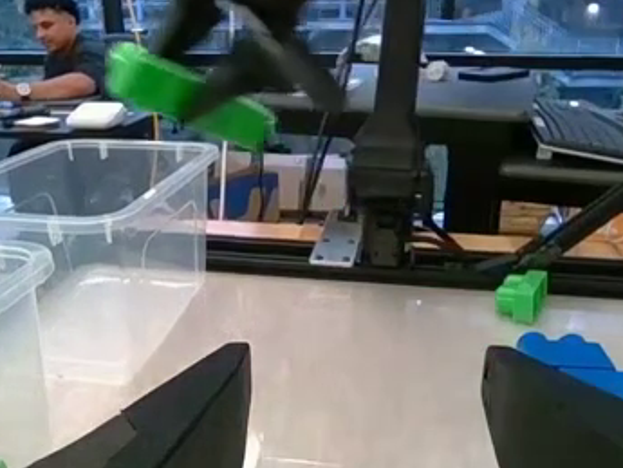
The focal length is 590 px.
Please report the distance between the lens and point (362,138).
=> 607 millimetres.
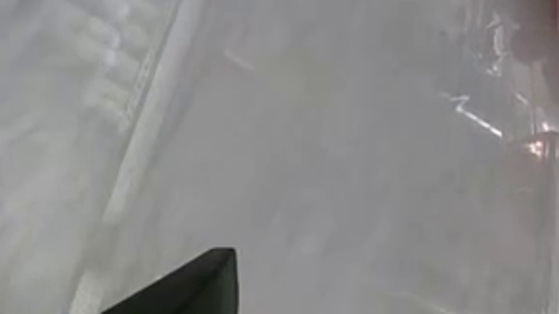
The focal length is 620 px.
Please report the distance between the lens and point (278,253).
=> 205 millimetres.
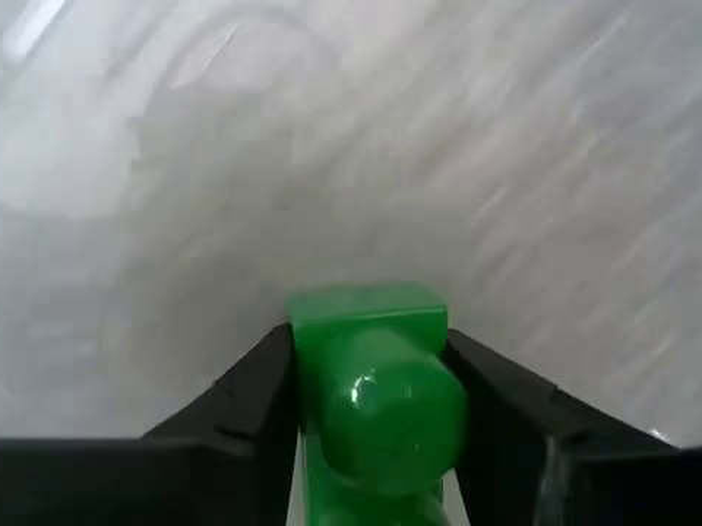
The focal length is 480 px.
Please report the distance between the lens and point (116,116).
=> 86 millimetres.
